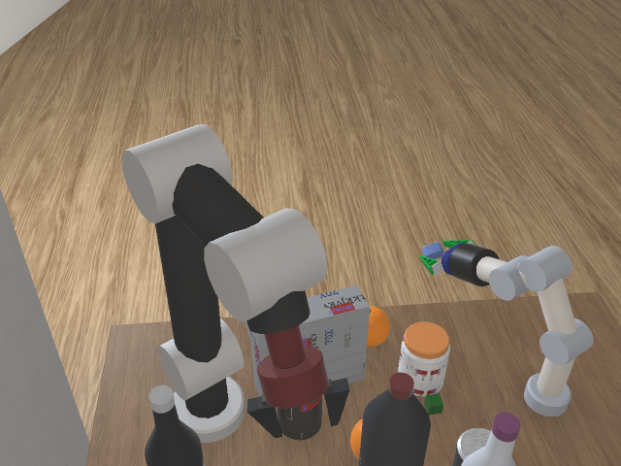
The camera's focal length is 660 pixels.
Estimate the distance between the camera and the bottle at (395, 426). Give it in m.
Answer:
0.828 m
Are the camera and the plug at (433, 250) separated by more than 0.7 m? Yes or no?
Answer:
yes
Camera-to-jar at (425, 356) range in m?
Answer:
1.117 m
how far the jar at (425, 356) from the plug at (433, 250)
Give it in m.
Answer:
0.241 m
